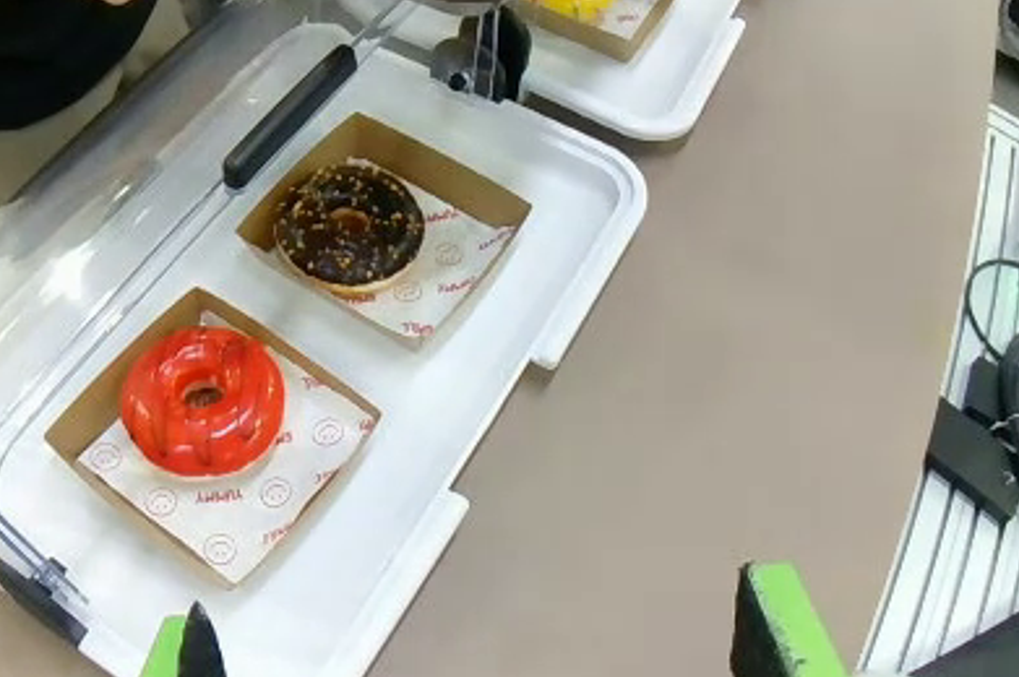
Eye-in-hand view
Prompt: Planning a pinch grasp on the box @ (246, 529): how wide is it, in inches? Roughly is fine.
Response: Around 5 in across.

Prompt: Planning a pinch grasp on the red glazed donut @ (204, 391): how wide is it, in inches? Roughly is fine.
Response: Around 4 in across.

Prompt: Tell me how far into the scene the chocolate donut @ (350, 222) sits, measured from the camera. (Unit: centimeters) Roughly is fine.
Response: The depth is 59 cm.

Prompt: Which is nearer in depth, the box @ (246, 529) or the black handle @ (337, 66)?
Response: The black handle, by the look of it.

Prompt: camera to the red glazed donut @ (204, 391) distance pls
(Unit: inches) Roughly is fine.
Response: I'd say 20 in.

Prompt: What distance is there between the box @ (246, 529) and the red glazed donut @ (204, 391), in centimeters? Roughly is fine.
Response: Approximately 8 cm.

